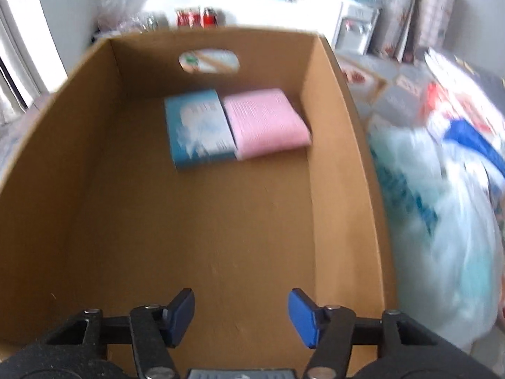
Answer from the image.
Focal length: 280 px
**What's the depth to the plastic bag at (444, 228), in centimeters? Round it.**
18 cm.

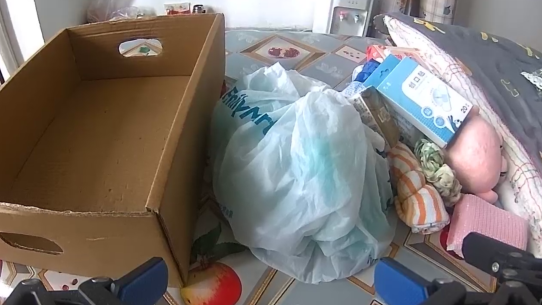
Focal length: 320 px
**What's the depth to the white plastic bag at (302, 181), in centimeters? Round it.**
27 cm.

